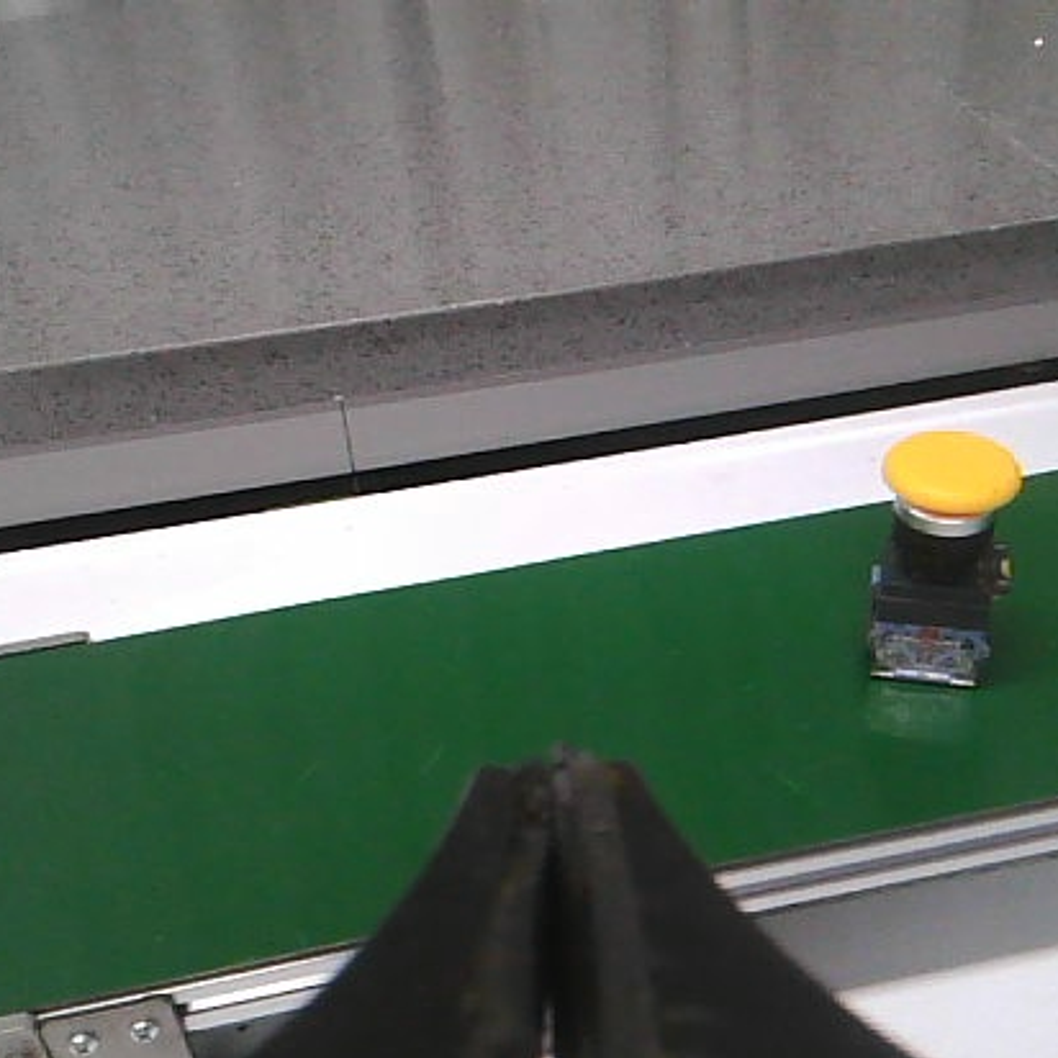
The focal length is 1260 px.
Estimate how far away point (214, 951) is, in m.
0.338
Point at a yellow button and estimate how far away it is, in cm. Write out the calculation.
Pixel: (943, 473)
Opposite edges: (884, 473), (1020, 473)
Span in pixels = 1020 − 884 = 136 px
Real span ≈ 3.8 cm
Depth = focal length × real span ÷ span in pixels = 1260 × 3.8 ÷ 136 = 35.2 cm
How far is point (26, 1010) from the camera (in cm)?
32.8
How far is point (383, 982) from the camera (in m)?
0.079
